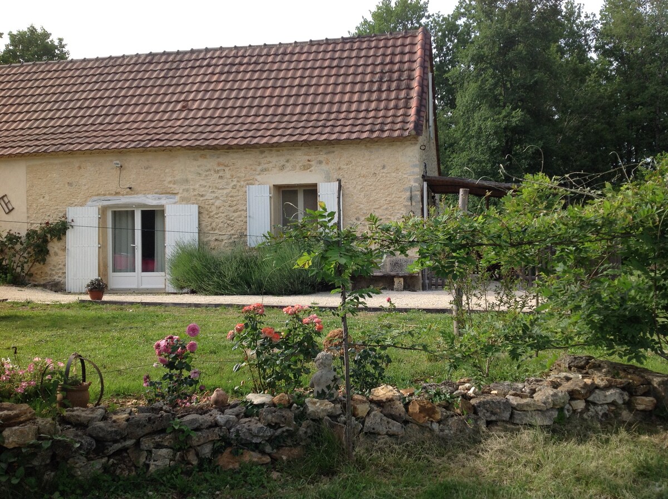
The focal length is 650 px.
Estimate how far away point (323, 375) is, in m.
3.982
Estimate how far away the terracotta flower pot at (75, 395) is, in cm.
387.7
